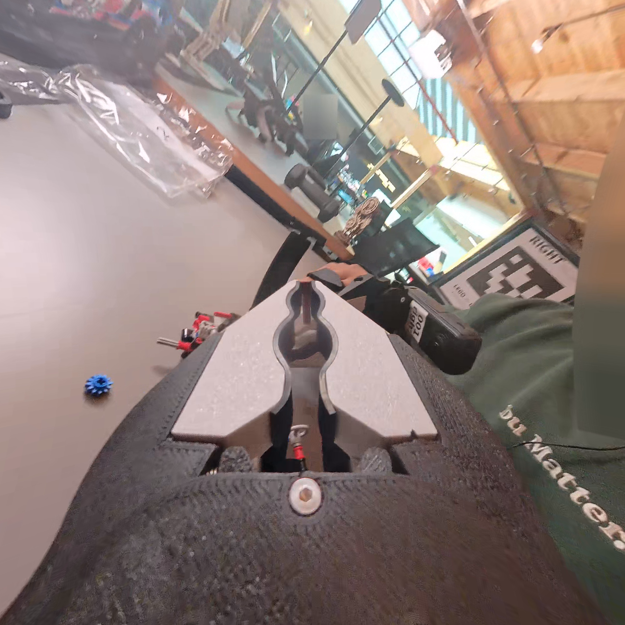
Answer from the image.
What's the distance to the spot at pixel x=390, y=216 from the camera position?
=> 449.4 centimeters
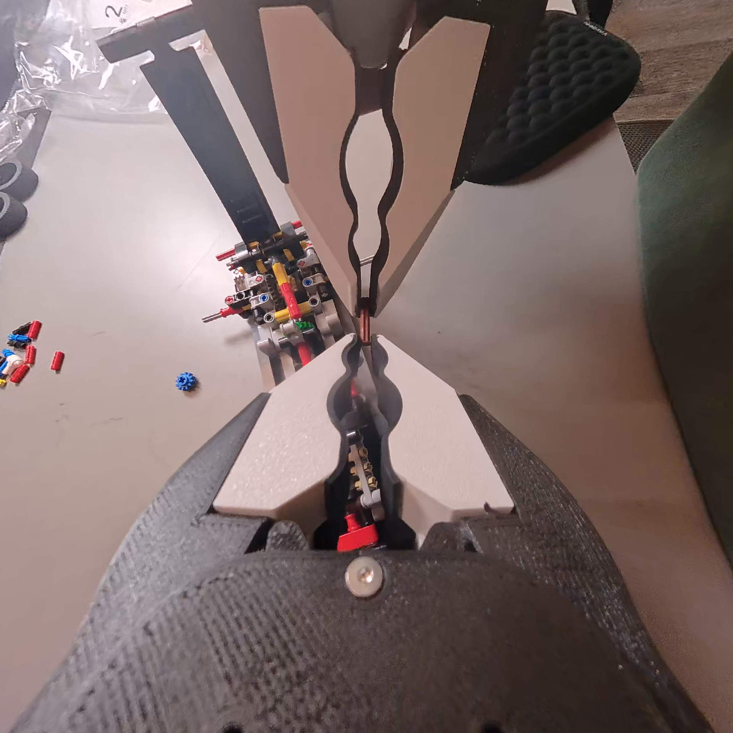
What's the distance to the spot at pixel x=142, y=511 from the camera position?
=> 20.7 centimeters
